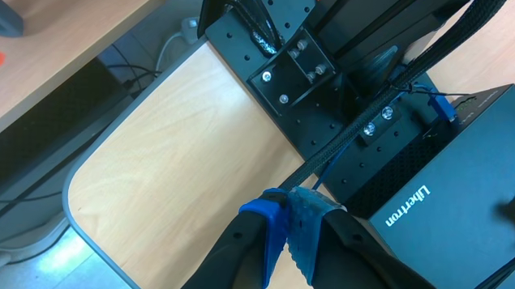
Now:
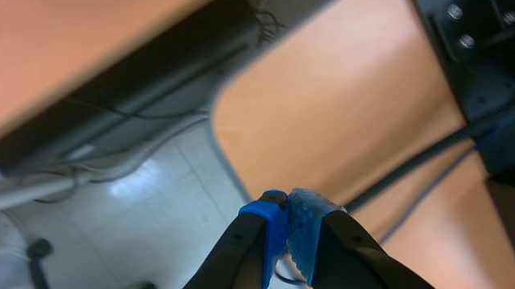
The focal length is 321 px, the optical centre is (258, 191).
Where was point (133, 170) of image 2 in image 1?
[56, 242]
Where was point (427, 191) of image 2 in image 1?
hidden
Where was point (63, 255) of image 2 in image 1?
out of view
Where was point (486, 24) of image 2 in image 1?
[297, 82]
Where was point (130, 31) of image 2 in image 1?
out of view
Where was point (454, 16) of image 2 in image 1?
[266, 79]
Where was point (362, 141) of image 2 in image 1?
[217, 198]
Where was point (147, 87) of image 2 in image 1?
[26, 172]
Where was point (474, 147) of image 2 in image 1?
[319, 184]
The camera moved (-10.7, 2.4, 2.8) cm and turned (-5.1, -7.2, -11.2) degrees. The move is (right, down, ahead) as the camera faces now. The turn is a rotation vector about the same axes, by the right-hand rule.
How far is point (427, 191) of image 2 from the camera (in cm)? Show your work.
Match in image 1: hidden, so can't triangulate
Depth ≈ 34.6 cm
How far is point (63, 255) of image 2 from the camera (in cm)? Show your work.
Match in image 1: out of view, so can't triangulate
Depth ≈ 109.1 cm
